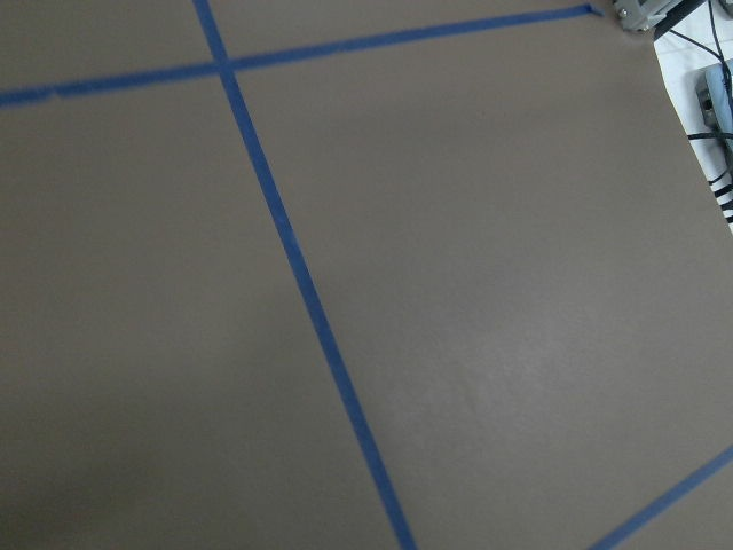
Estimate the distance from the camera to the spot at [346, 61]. 38.5 centimetres
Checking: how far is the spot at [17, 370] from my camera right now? 27.5 centimetres
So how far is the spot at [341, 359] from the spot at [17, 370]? 17.7 centimetres
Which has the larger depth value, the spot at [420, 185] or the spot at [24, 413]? the spot at [420, 185]
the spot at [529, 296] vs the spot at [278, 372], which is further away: the spot at [529, 296]
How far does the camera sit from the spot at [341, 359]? 33.7 centimetres
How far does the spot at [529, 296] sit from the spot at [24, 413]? 32.8 centimetres
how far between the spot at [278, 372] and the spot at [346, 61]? 22.7 centimetres
